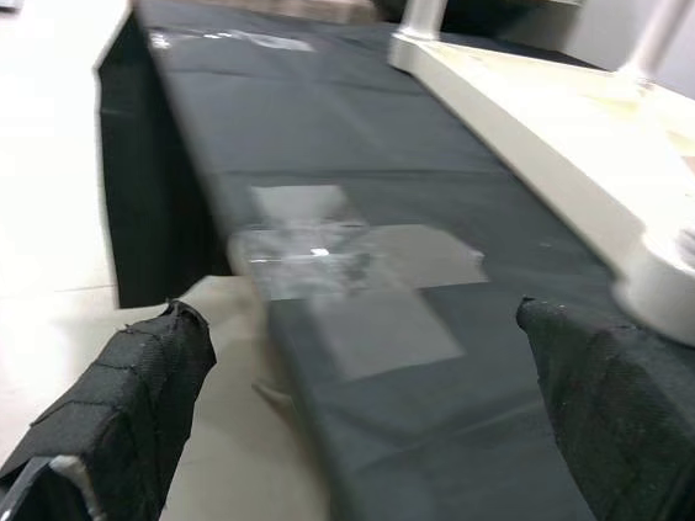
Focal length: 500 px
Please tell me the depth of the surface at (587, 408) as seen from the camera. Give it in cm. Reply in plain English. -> Relative to the camera, the surface at (587, 408) sits at a depth of 8.2 cm.
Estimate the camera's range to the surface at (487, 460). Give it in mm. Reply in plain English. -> The distance between the lens and the surface at (487, 460) is 173 mm.
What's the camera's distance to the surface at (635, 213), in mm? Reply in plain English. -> From the viewpoint of this photo, the surface at (635, 213) is 299 mm away.
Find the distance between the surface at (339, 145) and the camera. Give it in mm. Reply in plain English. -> The distance from the camera to the surface at (339, 145) is 383 mm.
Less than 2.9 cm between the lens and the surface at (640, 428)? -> Nope
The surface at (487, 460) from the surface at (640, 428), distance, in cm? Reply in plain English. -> Between the surface at (487, 460) and the surface at (640, 428), the distance is 11.3 cm.
